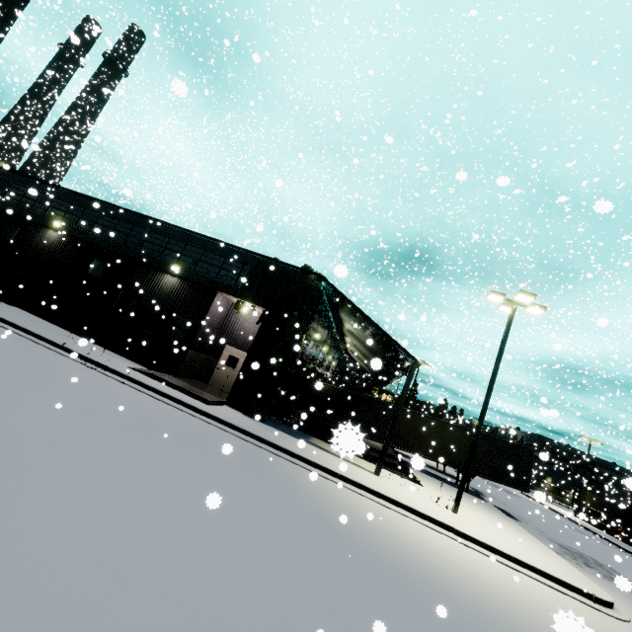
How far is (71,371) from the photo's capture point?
11.1 metres

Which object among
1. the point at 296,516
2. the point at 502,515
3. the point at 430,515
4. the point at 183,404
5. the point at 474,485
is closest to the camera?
the point at 296,516

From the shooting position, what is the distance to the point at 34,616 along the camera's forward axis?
2857 millimetres

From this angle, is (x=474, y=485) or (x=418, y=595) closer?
(x=418, y=595)

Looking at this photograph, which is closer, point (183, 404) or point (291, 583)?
point (291, 583)

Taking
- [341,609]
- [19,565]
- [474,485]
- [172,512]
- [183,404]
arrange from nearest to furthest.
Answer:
[19,565] → [341,609] → [172,512] → [183,404] → [474,485]

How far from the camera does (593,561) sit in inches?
667

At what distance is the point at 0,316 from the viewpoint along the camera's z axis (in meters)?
13.9

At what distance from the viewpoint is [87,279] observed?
1856cm

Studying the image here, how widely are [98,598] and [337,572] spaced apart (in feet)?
12.8

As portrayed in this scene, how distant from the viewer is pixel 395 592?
575cm

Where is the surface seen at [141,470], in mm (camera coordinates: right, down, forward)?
(-3469, 3076, 6289)

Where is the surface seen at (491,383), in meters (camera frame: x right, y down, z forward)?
(7.84, 3.03, 14.13)

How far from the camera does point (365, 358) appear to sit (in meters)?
28.2

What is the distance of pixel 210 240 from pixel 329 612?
17250 mm

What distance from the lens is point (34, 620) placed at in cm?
282

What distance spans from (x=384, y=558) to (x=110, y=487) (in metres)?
5.77

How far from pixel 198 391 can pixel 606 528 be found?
46.6m

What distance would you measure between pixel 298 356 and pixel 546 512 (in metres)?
34.5

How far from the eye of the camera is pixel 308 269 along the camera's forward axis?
662 inches

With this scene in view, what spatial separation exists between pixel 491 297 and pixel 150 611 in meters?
16.2

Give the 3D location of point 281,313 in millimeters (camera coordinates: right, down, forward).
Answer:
(-1774, -129, 16453)

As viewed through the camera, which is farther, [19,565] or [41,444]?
[41,444]
